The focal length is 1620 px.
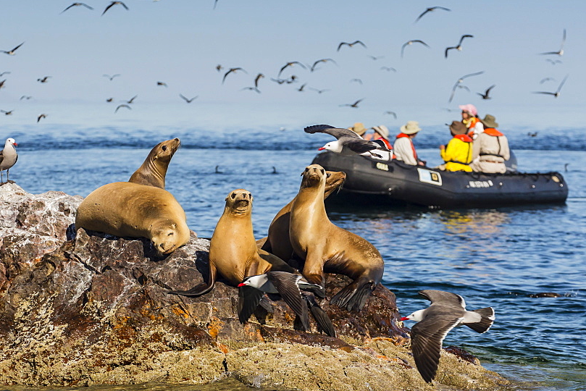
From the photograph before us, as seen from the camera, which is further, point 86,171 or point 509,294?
point 86,171

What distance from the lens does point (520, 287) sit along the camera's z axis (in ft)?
71.0

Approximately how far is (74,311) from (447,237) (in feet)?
65.5

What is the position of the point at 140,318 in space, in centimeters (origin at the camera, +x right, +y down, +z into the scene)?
(-109, 88, 1155)

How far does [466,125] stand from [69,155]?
42.5 meters

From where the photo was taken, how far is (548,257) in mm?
27354

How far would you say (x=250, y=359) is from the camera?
11.4m

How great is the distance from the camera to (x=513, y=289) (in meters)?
21.2

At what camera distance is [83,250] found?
12.9 meters

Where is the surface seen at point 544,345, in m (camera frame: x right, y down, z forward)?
(2.39, 1.43, 15.45)

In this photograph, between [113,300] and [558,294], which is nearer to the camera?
[113,300]

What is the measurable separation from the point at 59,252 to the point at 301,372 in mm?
2531

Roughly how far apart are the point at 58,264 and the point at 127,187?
4.60 ft

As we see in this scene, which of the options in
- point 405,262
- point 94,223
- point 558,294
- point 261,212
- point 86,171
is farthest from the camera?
point 86,171

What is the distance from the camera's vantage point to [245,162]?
73.9 meters

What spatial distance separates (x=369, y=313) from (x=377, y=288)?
14.0 inches

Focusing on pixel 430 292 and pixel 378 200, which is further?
pixel 378 200

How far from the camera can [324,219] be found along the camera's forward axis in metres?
12.9

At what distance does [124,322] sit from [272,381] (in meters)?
1.16

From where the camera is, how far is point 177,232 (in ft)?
40.1

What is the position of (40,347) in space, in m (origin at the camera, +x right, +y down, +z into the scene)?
(-1.80, 1.08, 11.54)

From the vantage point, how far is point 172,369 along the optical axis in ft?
37.0

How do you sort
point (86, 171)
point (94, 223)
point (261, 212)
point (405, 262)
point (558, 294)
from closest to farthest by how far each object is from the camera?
1. point (94, 223)
2. point (558, 294)
3. point (405, 262)
4. point (261, 212)
5. point (86, 171)
